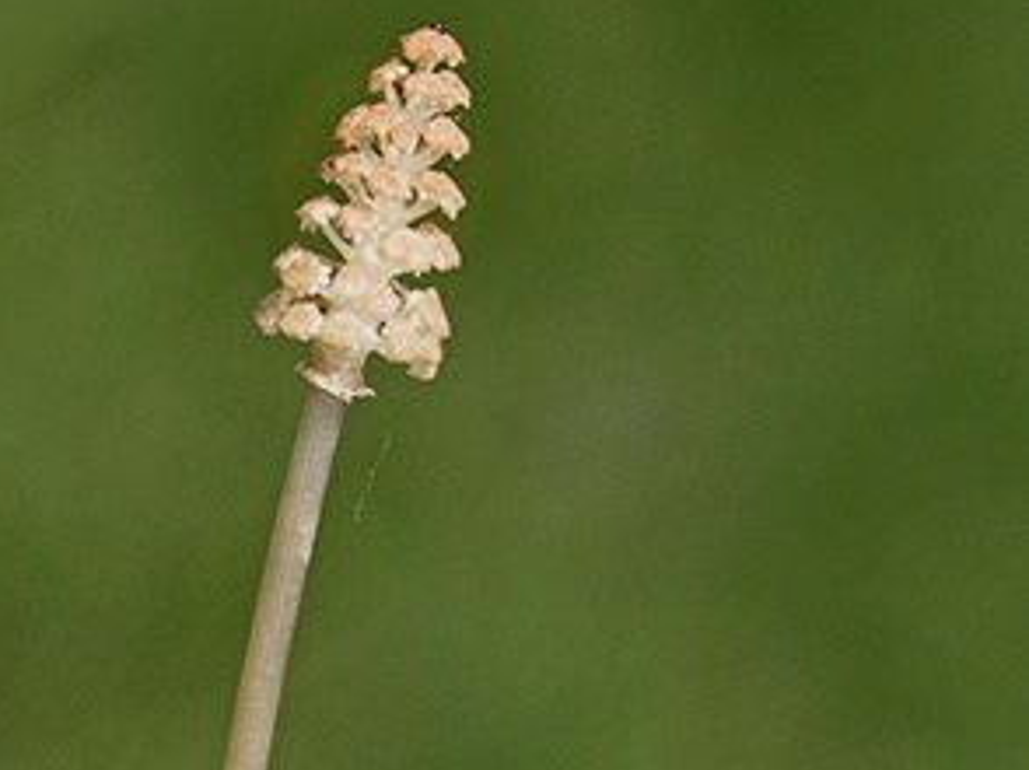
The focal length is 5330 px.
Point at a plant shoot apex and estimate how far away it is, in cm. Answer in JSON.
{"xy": [379, 225], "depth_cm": 29.1}
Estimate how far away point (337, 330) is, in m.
0.29
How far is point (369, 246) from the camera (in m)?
0.29
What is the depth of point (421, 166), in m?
0.29
